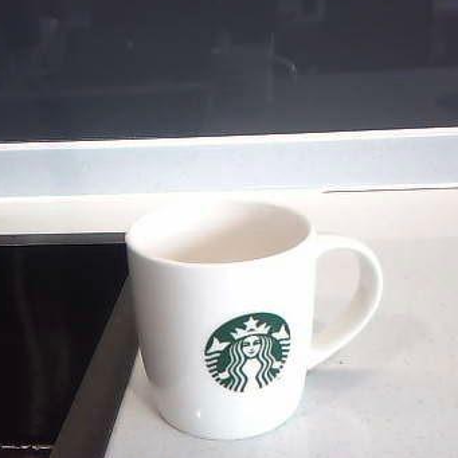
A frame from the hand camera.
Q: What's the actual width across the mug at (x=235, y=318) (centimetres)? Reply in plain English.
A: The true width of the mug at (x=235, y=318) is 12.0 cm.
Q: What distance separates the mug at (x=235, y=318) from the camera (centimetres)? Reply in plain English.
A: The mug at (x=235, y=318) is at a depth of 25.2 cm.
